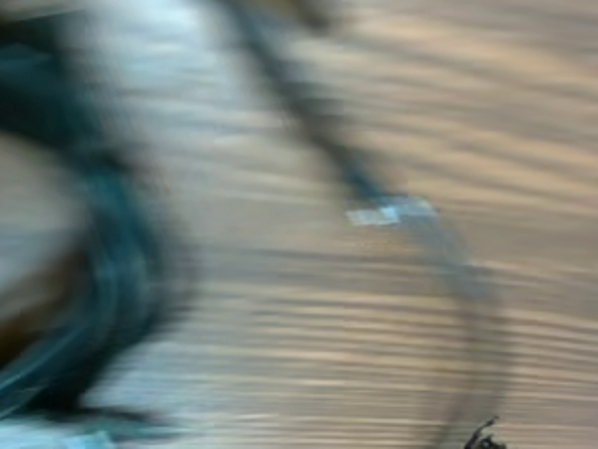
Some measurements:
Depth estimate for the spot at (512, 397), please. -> Around 249 mm
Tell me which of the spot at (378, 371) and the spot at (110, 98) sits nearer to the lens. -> The spot at (110, 98)
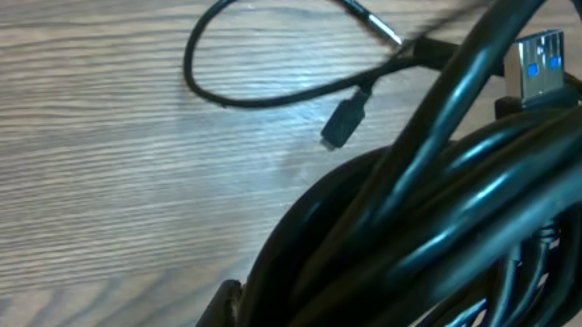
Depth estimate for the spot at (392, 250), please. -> Around 72 mm
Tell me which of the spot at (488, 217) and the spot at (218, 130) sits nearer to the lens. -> The spot at (488, 217)
